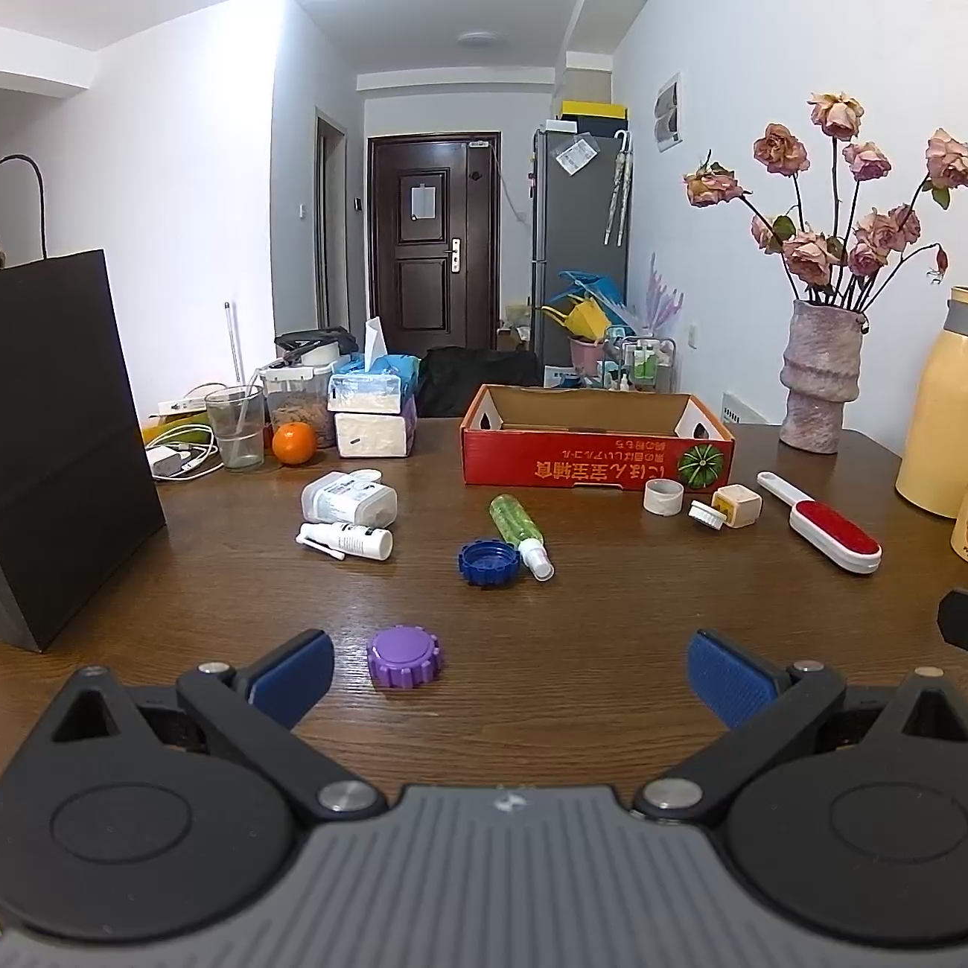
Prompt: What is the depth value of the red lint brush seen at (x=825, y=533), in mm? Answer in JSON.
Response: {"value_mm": 512}

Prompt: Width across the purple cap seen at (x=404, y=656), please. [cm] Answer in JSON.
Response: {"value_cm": 5.3}

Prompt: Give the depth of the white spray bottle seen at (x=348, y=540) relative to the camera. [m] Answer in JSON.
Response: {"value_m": 0.505}

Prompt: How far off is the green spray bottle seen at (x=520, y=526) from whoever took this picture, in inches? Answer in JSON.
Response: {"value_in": 20.5}

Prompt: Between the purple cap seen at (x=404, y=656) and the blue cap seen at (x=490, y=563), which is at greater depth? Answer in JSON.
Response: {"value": "blue cap"}

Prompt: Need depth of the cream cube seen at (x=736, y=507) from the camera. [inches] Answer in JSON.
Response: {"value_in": 22.2}

